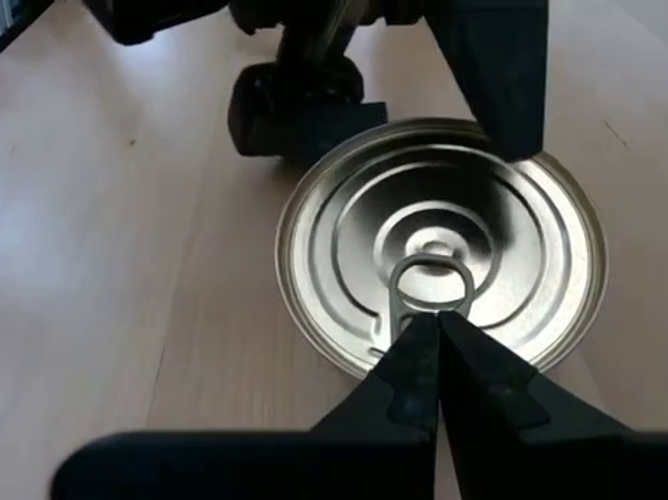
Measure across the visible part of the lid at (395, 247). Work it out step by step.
Physical size ≈ 8.6 cm
Edge pixels: (278, 252), (604, 239)
Apparent size = sqrt((604 - 278)^2 + (252 - 239)^2) = 326 px
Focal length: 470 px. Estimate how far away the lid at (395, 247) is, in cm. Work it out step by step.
Distance = focal length * physical size / apparent size = 470 * 8.6 / 326 = 12.4 cm
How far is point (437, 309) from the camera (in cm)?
11.7
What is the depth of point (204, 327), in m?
0.156
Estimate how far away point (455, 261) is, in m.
0.116
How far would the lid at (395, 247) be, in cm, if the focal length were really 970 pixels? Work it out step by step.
Distance = focal length * physical size / apparent size = 970 * 8.6 / 326 = 25.6 cm
